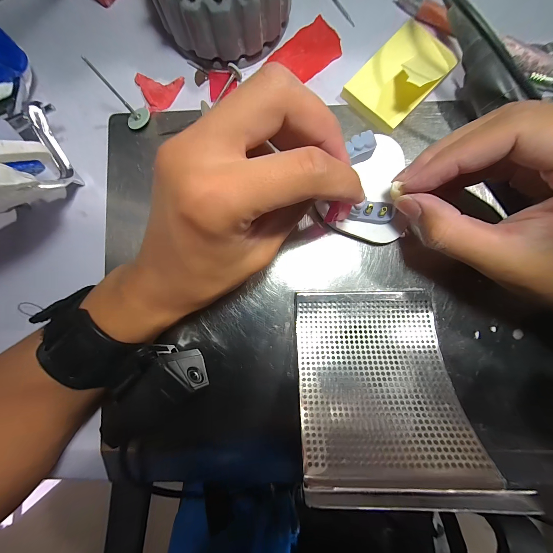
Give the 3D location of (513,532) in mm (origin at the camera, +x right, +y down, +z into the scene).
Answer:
(321, 346, 327)

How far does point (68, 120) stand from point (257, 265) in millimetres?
211

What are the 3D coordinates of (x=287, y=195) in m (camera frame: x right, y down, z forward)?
(0.005, -0.033, 0.099)

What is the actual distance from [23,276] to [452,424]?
1.071 ft

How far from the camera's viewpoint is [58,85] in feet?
0.66

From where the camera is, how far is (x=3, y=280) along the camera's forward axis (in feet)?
0.65

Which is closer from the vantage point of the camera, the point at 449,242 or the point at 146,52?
the point at 449,242

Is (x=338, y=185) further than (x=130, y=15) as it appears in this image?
No

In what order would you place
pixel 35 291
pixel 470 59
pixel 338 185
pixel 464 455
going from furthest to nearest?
1. pixel 35 291
2. pixel 470 59
3. pixel 464 455
4. pixel 338 185

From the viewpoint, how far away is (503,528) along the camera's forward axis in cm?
33.0

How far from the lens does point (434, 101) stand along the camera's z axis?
7.55 inches

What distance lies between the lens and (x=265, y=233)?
0.440 feet

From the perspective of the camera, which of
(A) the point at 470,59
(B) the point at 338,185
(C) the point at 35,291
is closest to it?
(B) the point at 338,185

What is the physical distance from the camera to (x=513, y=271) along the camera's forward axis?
0.413 ft

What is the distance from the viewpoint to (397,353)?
0.17m

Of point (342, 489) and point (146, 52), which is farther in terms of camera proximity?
point (146, 52)

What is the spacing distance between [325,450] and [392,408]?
0.05 m

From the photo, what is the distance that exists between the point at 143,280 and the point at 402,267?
0.18 m

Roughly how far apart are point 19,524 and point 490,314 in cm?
208.4

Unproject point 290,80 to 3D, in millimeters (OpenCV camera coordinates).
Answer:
(5, -76, 93)

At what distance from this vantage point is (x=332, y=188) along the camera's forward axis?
107 millimetres

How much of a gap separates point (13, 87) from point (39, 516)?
1974mm

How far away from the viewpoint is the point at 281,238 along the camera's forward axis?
14.2cm
